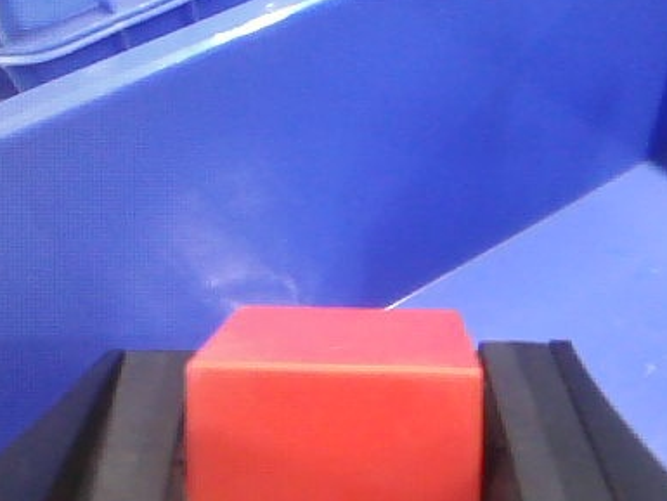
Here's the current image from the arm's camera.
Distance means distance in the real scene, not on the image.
Q: Distance of the point at (555,309) relative to the point at (33,4)?
A: Approximately 25.5 centimetres.
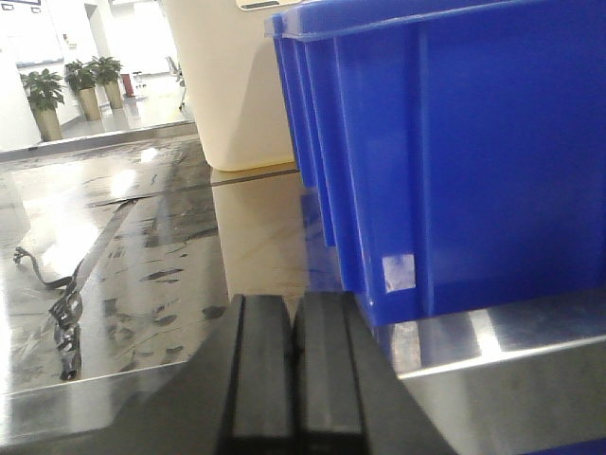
Q: Distance of the point at (231,100) relative to the point at (253,93)?
A: Approximately 2.7 centimetres.
